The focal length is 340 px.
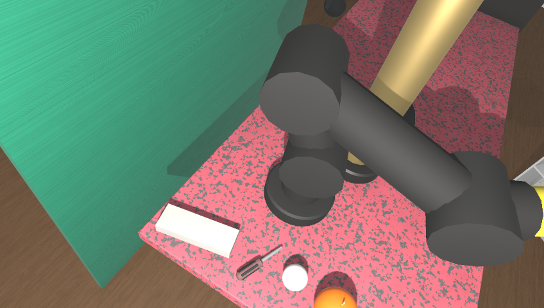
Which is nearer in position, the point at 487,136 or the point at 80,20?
the point at 80,20

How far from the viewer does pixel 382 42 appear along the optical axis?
1107mm

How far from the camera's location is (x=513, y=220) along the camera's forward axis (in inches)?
15.83

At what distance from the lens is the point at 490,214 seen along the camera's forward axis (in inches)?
15.58

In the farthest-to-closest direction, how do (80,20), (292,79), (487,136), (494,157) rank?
1. (487,136)
2. (80,20)
3. (494,157)
4. (292,79)

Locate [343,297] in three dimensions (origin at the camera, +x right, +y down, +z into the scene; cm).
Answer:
(10.9, 21.8, 52.2)

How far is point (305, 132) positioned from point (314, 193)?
0.462 feet

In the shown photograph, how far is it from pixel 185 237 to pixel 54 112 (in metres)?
0.395

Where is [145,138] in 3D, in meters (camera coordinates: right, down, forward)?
(-0.389, -0.047, 1.060)

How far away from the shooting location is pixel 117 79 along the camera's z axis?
816 millimetres

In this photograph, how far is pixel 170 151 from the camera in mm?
1252

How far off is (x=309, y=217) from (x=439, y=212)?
0.245 metres

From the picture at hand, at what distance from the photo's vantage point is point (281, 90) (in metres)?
0.428

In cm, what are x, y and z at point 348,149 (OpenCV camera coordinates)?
(10.3, -0.7, 46.6)

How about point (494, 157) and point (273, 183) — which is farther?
point (273, 183)

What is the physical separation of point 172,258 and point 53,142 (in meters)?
0.394

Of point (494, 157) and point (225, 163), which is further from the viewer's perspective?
point (225, 163)

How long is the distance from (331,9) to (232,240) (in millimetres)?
752

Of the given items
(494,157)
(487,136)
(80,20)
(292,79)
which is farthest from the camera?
(487,136)

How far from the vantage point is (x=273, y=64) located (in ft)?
1.462

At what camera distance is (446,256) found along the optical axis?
458mm

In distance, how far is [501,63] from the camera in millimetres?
1156

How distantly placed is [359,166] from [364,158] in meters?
0.275
